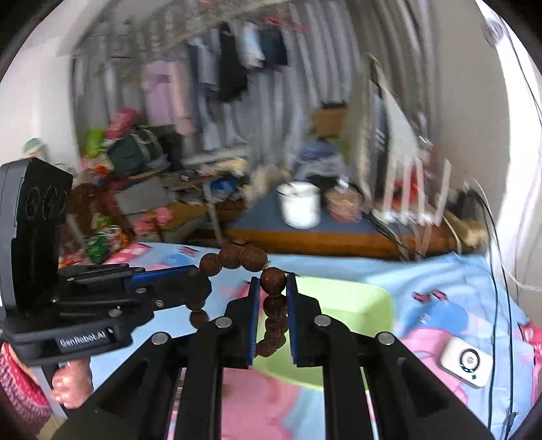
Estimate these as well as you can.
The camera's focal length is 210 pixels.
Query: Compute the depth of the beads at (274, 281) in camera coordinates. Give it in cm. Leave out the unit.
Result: 11.9
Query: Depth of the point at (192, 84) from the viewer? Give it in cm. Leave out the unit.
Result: 122.1
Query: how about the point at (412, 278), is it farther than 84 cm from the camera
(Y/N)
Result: N
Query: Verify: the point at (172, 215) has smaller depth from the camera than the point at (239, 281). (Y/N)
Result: N
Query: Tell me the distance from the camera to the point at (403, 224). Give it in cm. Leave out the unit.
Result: 42.0
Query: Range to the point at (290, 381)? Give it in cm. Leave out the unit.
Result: 17.9
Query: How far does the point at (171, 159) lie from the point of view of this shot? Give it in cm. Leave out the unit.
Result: 202.5
